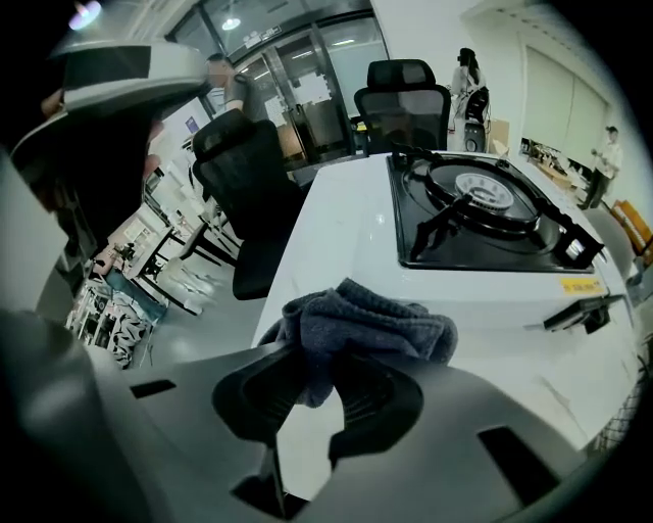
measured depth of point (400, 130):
61.8 cm.
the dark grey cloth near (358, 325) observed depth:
8.7 cm.
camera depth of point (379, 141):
69.2 cm.
